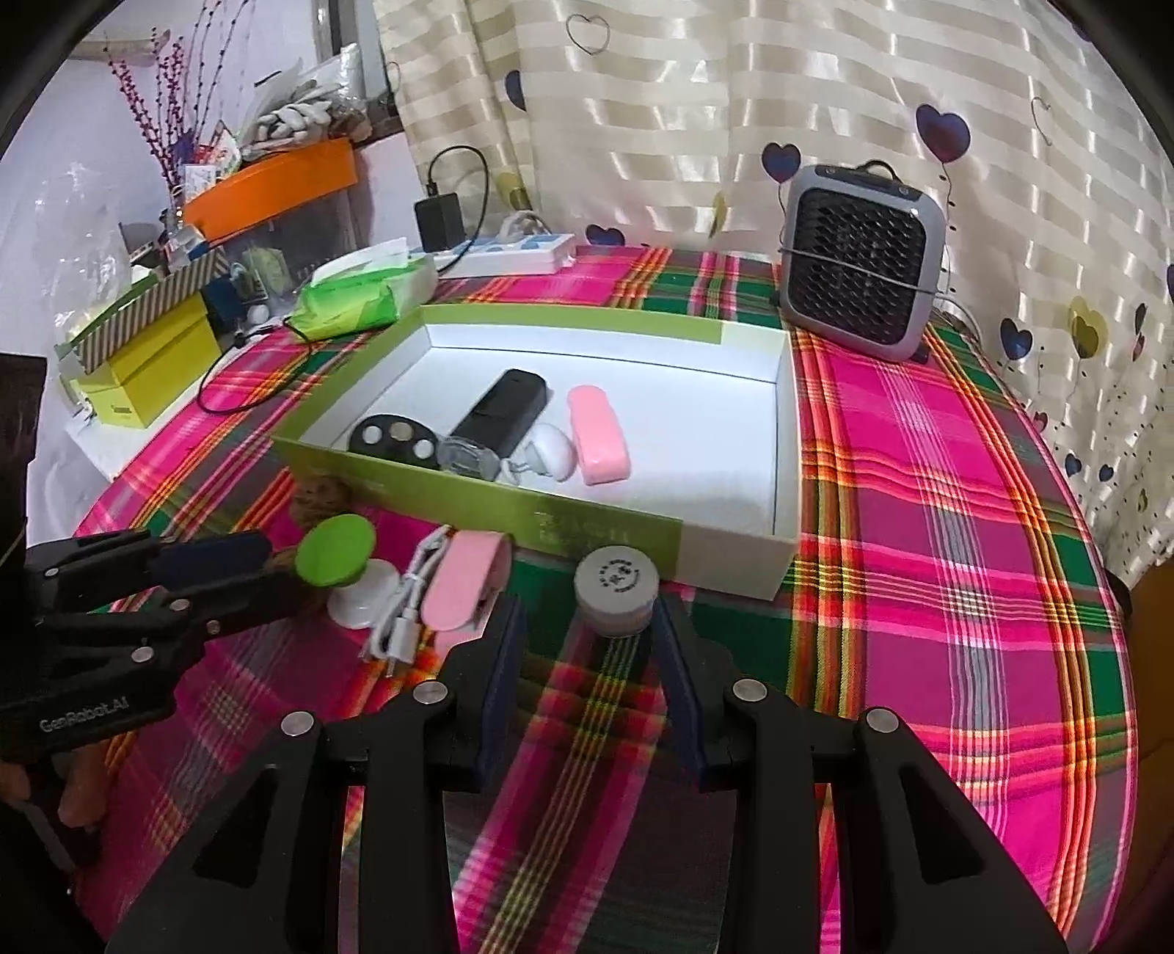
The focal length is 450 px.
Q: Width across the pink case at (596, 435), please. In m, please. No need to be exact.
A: Approx. 0.02 meters
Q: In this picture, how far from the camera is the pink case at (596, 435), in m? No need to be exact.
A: Approx. 0.19 meters
